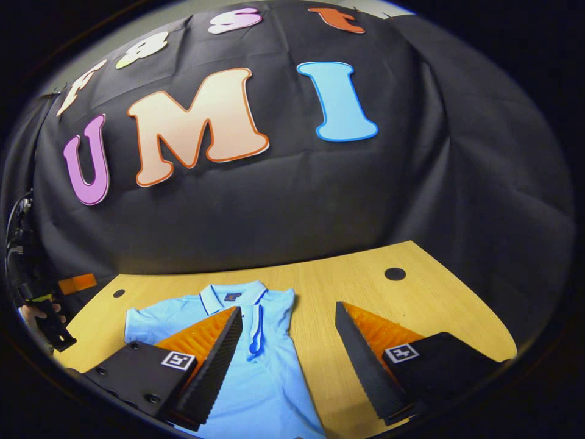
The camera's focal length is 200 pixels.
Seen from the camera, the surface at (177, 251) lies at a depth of 19.3 in.
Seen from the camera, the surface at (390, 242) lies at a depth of 22.3 in.
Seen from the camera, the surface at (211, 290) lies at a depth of 16.8 in.
